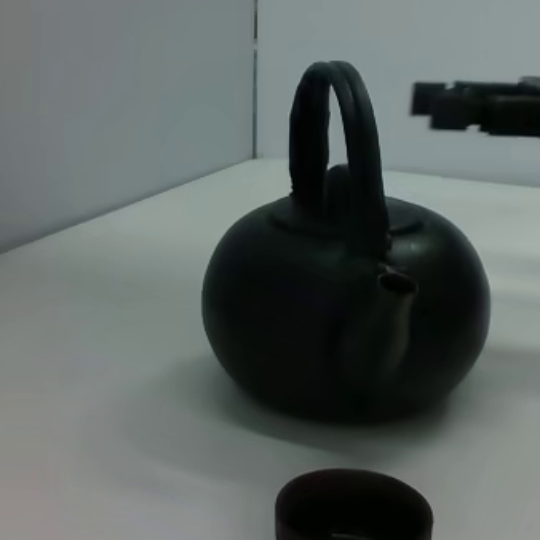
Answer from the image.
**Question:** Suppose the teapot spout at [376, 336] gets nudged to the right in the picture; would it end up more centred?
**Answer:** no

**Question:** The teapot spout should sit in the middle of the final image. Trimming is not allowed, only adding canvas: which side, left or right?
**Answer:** right

